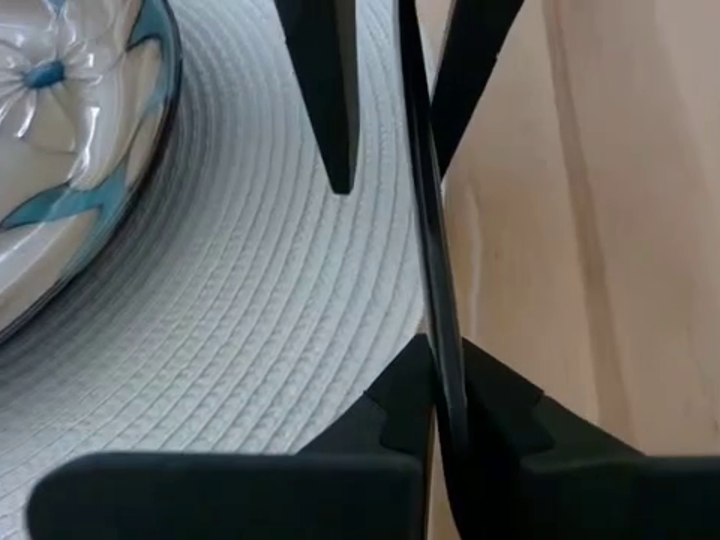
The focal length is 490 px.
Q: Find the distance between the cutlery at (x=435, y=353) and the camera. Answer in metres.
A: Around 0.090 m
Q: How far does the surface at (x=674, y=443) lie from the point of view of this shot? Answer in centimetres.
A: Around 11.8 cm
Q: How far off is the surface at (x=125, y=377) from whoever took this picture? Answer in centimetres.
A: Around 14.2 cm
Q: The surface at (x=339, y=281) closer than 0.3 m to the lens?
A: Yes
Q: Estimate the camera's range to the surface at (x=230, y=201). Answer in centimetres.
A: Around 16.5 cm
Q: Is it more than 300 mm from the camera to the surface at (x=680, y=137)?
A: No
